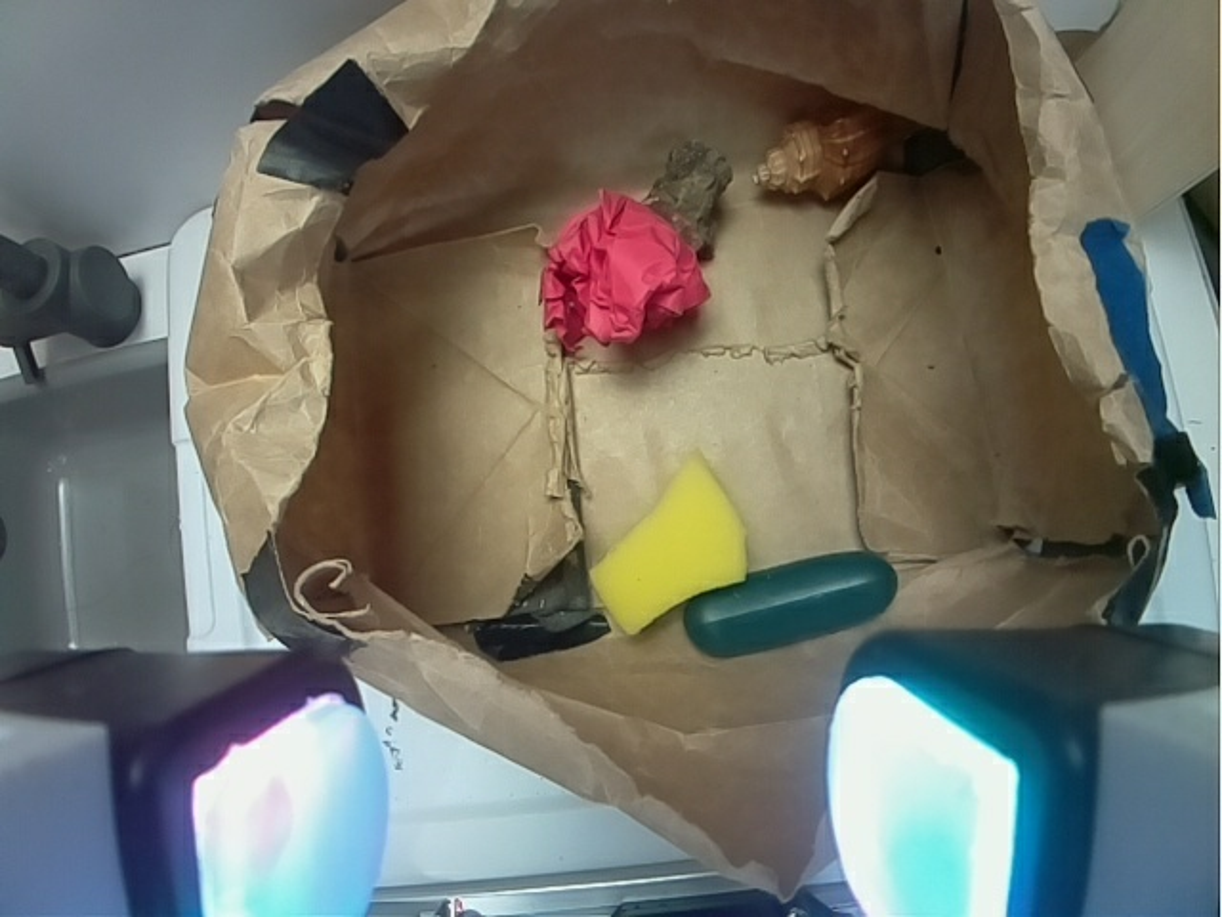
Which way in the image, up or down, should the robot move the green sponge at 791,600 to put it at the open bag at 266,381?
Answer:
up
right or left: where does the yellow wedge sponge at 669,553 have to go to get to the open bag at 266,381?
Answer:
left
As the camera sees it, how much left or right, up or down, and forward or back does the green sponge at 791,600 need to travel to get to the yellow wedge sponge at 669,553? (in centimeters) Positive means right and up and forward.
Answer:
[-4.2, +1.7, -0.2]
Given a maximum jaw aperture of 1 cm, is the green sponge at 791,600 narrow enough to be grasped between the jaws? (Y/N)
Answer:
N
